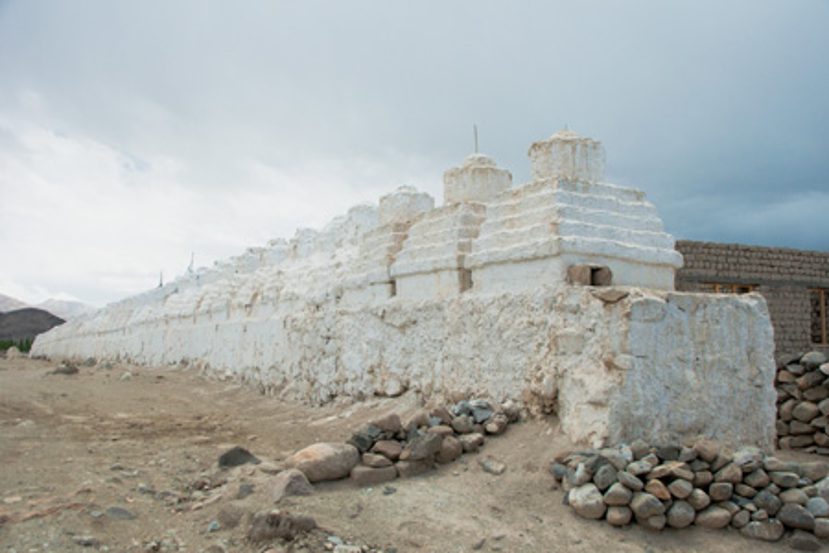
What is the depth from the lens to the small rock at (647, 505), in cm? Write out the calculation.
Edge pixels: (629, 505), (665, 505)
Real span across the line of sight ≈ 19.7 cm
Apparent span = 665 - 629 = 36 px
Focal length ≈ 620 px
Distance from the camera = focal length * real span / apparent span = 620 * 19.7 / 36 = 339.3 cm
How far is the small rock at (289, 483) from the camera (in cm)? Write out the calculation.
Edge pixels: (271, 488), (313, 488)
Real span across the line of sight ≈ 25.8 cm
Apparent span = 313 - 271 = 42 px
Distance from the camera = focal length * real span / apparent span = 620 * 25.8 / 42 = 380.9 cm
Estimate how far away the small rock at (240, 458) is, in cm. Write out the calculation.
Edge pixels: (217, 465), (257, 458)
Real span across the line of sight ≈ 29.9 cm
Apparent span = sqrt((257 - 217)^2 + (465 - 458)^2) = 41 px
Distance from the camera = focal length * real span / apparent span = 620 * 29.9 / 41 = 452.1 cm
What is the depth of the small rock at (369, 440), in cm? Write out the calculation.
Edge pixels: (355, 447), (380, 428)
Real span across the line of sight ≈ 22.3 cm
Apparent span = sqrt((380 - 355)^2 + (447 - 428)^2) = 31 px
Distance from the camera = focal length * real span / apparent span = 620 * 22.3 / 31 = 446.0 cm
